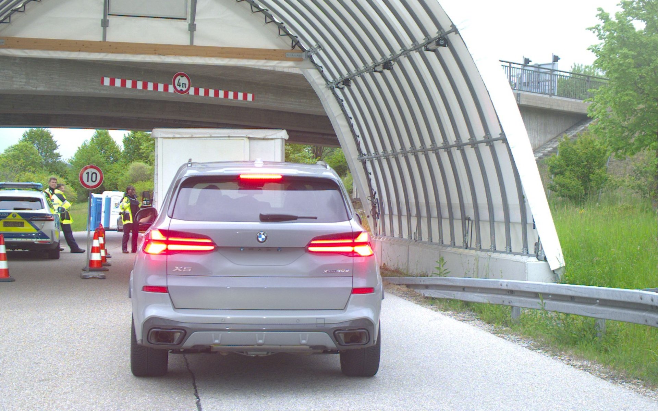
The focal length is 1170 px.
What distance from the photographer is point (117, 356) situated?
34.7 ft

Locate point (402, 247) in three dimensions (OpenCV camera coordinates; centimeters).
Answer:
(156, 94, 2433)

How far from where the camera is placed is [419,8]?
18765 mm

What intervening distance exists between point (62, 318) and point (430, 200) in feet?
35.8

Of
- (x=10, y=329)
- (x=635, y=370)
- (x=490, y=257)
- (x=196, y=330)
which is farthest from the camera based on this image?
(x=490, y=257)

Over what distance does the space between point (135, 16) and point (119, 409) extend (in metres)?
18.8

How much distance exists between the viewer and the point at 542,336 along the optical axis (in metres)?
12.5

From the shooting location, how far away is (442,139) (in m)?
21.1

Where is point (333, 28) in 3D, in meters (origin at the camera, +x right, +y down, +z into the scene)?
(0.14, -3.52, 24.02)

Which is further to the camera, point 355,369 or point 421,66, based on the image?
point 421,66

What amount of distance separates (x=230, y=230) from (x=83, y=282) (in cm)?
1098

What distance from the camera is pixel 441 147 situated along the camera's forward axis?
70.8 feet

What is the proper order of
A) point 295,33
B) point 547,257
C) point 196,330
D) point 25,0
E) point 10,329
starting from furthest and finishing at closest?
point 295,33, point 25,0, point 547,257, point 10,329, point 196,330

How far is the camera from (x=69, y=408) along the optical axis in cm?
806

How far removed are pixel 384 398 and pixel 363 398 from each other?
0.51 feet

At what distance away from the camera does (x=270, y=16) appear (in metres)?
26.3

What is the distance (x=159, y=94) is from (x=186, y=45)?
13197 mm

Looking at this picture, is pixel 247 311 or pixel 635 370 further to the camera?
pixel 635 370

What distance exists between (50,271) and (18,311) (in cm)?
695

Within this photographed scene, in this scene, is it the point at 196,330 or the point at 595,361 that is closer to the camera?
the point at 196,330

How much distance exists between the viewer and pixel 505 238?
1932 cm

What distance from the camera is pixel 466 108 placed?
19426 mm

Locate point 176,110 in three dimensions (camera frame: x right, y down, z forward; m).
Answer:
(-5.75, -3.47, 44.98)
